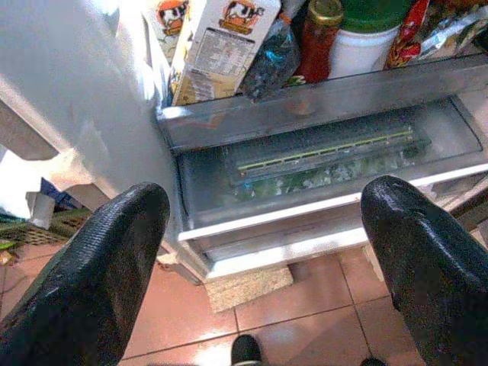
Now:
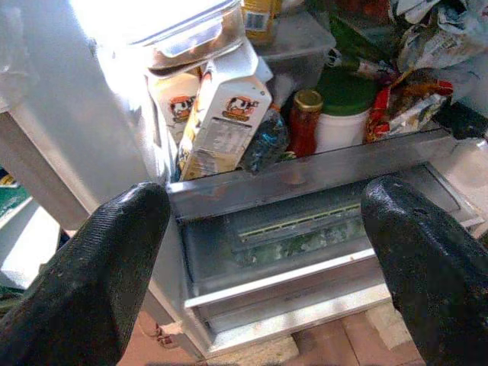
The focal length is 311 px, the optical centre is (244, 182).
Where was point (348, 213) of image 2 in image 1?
[357, 150]
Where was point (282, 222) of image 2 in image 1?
[285, 156]
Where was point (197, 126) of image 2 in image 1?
[189, 40]
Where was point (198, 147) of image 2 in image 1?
[191, 66]
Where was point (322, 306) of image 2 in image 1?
[321, 241]
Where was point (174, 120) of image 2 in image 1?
[164, 33]
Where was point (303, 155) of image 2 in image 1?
[314, 81]
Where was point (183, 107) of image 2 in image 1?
[174, 16]
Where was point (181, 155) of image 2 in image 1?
[172, 76]
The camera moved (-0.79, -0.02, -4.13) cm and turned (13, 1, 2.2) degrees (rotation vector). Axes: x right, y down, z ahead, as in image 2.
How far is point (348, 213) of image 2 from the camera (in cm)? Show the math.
In image 1: (357, 150)
Lens distortion: small
Without the rotation = (357, 150) rotated by (-13, -1, -2.2) degrees = (351, 217)
Disparity in y = 217 - 213 = 4 px, too small to triangulate
Estimated depth ≈ 51.8 cm
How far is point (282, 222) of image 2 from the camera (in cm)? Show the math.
In image 1: (285, 156)
Lens distortion: small
Without the rotation = (285, 156) rotated by (-13, -1, -2.2) degrees = (280, 225)
Disparity in y = 225 - 222 = 3 px, too small to triangulate
Estimated depth ≈ 50.8 cm
